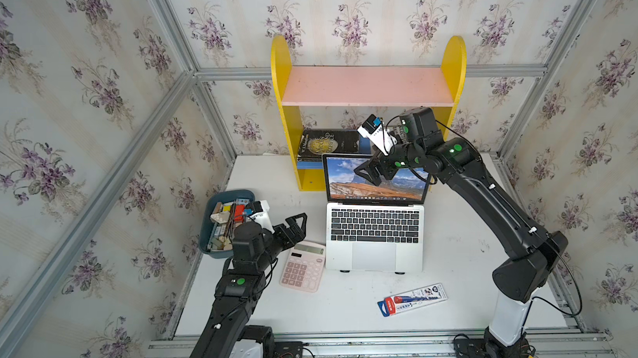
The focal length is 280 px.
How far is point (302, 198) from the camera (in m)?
1.09
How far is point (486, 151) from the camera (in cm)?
128.2
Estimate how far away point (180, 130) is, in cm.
92.0
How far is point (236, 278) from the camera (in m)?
0.58
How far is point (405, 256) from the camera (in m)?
0.89
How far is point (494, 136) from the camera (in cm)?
122.4
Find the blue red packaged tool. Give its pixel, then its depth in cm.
(421, 297), 83.6 cm
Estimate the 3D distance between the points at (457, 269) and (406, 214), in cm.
24.9
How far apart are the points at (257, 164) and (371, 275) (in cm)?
70.6
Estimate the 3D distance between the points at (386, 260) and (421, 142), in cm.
46.1
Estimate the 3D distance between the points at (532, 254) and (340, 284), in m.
0.57
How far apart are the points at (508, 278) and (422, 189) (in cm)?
37.1
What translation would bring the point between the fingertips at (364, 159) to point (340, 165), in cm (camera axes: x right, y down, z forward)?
-6.3, 1.3, 2.2
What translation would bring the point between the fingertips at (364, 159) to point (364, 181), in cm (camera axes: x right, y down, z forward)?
0.1, 5.7, 7.0
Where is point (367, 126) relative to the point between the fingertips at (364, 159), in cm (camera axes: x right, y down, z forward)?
0.5, -6.4, -12.2
